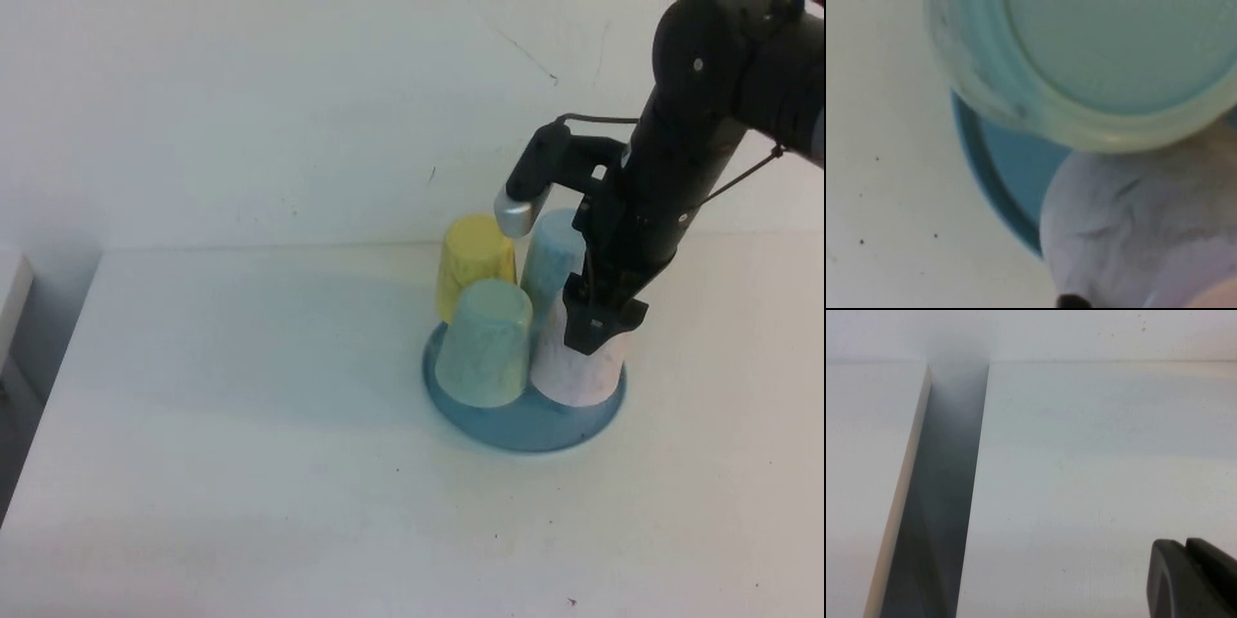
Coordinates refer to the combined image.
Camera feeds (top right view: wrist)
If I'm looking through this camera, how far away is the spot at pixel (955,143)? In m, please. Somewhere near 0.249 m.
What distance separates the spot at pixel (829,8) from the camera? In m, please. Looks like 0.240 m.
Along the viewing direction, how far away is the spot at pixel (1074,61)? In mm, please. The camera is 104 mm from the spot at pixel (1074,61).
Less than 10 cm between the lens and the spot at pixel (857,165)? no
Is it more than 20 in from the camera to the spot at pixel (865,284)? no
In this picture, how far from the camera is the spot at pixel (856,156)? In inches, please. About 9.7 in.
